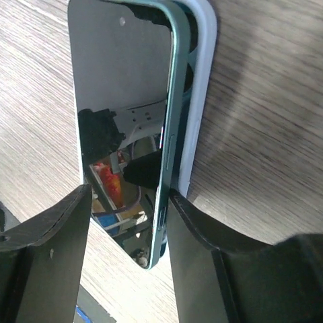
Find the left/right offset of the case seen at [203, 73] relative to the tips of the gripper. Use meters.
That's 0.032 m to the right.
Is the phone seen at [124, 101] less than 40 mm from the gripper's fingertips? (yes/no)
no
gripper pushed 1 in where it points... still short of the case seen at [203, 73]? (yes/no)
no
